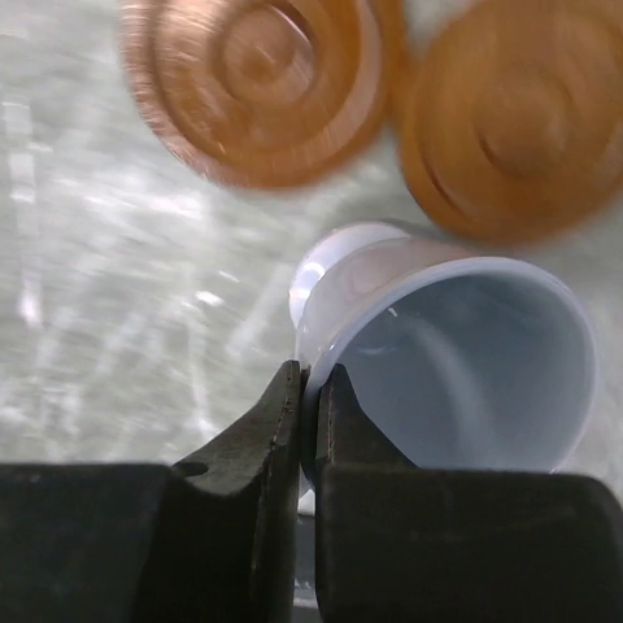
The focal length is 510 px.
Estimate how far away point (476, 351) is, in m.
0.18
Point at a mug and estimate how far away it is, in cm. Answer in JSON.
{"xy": [466, 349], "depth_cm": 18.3}
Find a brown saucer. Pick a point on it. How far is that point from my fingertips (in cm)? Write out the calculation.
Where the fingertips would meet: at (314, 372), depth ≈ 14.9 cm
Brown saucer: at (264, 94), depth ≈ 20.4 cm
Ahead = object depth - fingertip depth = 20.4 - 14.9 = 5.5 cm
Right of the fingertips ≈ -2.2 cm
Down from the fingertips ≈ -10.5 cm
Total distance = √(ahead² + right² + down²) = √(5.5² + (-2.2)² + (-10.5)²) = 12.1 cm
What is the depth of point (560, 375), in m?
0.15
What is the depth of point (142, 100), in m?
0.21
